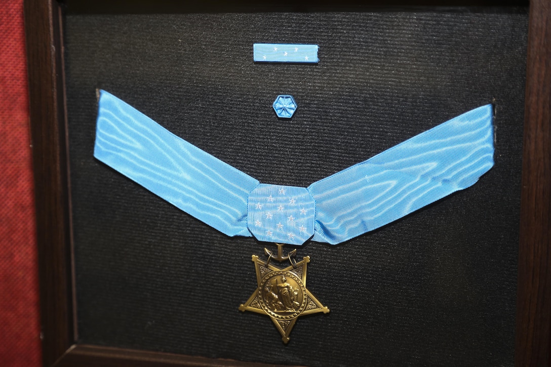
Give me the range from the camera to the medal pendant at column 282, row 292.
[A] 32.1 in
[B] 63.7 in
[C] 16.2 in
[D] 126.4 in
C
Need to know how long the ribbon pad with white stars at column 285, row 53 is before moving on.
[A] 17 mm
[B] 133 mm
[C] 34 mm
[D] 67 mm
C
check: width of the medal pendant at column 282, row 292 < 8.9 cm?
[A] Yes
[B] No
A
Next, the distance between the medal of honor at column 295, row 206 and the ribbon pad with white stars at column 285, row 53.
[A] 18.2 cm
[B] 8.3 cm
B
